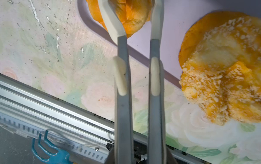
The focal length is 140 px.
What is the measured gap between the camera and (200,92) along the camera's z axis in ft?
0.509

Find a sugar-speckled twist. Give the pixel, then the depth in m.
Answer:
(246, 75), 0.166 m

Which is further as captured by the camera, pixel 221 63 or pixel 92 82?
pixel 92 82

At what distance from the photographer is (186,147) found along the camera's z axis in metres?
0.334

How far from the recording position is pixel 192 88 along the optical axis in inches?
6.16

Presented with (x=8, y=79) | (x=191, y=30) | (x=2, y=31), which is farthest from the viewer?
(x=8, y=79)

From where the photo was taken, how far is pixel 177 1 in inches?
7.04

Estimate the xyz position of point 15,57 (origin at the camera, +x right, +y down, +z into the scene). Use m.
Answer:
(-0.201, -0.041, 0.264)

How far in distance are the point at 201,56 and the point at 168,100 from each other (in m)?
0.145

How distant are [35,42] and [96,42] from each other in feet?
0.336

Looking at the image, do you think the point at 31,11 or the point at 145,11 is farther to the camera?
the point at 31,11

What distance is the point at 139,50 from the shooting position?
0.223m

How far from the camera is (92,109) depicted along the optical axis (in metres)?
0.307

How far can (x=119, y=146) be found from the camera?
0.246 ft

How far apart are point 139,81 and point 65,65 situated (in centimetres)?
13.3

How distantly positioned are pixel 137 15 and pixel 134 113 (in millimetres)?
207

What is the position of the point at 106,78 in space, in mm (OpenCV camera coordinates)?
(-42, -6, 262)

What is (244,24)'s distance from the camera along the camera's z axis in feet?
0.390
